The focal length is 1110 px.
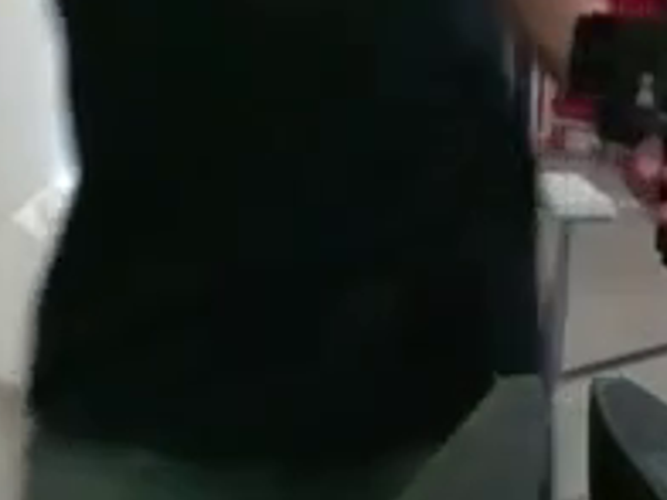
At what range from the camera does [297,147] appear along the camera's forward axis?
0.534 meters

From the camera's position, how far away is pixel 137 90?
539mm

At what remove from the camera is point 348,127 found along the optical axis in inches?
21.10

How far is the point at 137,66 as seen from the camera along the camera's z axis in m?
0.536

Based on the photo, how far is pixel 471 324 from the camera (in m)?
0.575

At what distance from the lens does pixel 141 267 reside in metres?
0.554

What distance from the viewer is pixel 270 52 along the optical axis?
52.4 centimetres

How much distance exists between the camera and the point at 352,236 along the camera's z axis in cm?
54.6

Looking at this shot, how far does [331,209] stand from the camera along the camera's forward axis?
0.541m
